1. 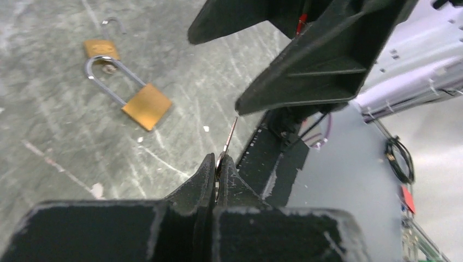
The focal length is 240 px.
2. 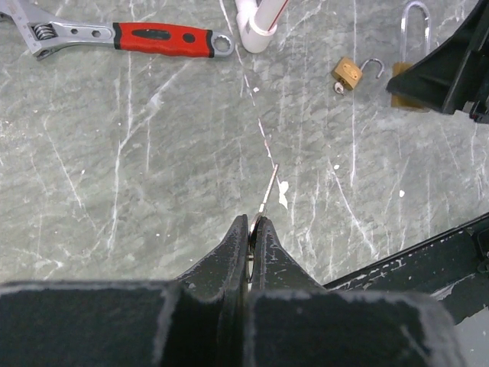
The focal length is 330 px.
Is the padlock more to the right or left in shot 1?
left
